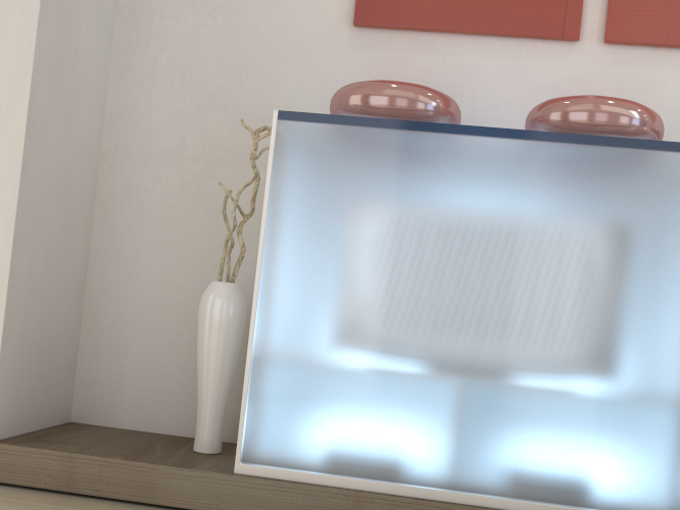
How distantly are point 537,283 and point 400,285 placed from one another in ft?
1.65

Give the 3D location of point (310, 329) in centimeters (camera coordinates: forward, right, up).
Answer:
(341, -11, -28)

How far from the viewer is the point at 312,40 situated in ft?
13.7

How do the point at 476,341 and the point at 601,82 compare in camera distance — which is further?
the point at 601,82

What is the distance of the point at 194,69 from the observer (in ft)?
14.0

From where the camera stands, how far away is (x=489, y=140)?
3360 millimetres

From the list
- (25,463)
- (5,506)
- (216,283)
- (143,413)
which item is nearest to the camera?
(5,506)

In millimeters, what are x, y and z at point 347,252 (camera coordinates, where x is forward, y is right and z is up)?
(3408, 29, 9)

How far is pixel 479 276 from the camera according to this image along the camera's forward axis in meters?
3.33

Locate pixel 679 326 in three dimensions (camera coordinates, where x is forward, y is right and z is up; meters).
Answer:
(3.21, 1.22, -0.26)

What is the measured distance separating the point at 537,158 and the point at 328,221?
81cm

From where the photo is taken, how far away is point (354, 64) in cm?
415

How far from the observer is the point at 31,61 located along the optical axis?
3.62 m

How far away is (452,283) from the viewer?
3.34 metres

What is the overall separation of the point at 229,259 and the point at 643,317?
5.63ft

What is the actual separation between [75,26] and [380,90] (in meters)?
1.40

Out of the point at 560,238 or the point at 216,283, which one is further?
the point at 216,283

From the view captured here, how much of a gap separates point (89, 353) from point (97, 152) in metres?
0.94

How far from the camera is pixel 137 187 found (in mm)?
4268

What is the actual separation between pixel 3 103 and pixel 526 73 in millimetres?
2200

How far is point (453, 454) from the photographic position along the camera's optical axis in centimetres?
330

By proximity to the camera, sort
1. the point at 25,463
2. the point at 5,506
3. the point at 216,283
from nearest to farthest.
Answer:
the point at 5,506 → the point at 25,463 → the point at 216,283

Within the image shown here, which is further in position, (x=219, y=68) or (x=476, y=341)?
(x=219, y=68)
